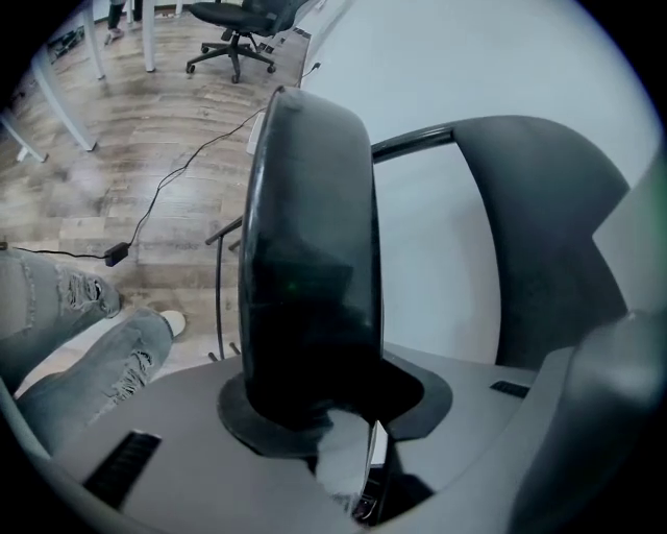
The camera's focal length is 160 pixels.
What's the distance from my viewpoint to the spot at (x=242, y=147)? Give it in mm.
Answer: Around 643 millimetres
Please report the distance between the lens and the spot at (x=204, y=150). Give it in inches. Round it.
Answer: Around 21 inches
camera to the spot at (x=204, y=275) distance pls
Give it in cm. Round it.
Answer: Around 55 centimetres
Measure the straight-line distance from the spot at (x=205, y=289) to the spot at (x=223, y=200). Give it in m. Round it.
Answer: Around 0.40 metres
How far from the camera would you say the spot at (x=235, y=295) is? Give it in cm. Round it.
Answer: Around 62 centimetres
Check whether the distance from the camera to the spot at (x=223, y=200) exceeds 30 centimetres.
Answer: Yes
